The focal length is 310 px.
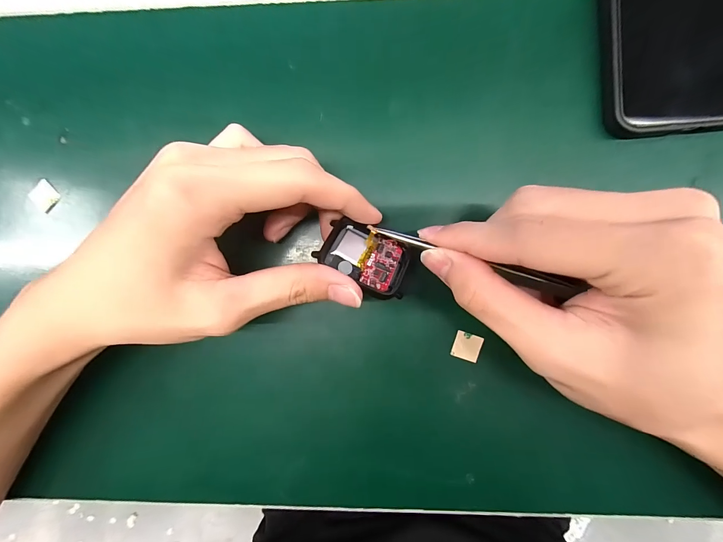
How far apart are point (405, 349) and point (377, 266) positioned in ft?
0.186

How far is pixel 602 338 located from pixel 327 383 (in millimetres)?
139

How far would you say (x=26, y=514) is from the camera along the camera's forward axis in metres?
1.056

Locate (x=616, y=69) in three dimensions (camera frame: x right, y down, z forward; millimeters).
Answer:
(134, -106, 165)

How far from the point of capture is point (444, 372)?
184 millimetres

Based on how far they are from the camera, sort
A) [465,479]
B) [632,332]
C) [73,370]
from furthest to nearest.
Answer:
[465,479] → [73,370] → [632,332]

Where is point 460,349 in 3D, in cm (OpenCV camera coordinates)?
(5.8, 4.6, 18.4)

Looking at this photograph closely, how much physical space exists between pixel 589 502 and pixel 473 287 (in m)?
0.158

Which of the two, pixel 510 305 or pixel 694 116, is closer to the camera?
pixel 510 305

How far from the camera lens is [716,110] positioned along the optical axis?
164 millimetres

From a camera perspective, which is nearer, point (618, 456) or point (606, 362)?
point (606, 362)

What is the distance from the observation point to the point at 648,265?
10.1 centimetres

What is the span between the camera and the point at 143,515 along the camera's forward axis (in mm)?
1039

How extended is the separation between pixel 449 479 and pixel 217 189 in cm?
19.8

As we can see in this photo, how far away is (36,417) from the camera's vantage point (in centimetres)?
16.6

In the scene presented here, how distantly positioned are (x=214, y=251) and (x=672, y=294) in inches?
6.60

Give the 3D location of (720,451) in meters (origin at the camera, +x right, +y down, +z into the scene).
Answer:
(0.146, 0.073, 0.127)

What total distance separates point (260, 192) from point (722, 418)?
0.204 m

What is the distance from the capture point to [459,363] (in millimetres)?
184

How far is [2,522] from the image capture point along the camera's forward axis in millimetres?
1019

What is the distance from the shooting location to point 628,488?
0.175 metres

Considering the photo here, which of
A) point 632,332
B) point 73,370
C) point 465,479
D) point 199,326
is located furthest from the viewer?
point 465,479
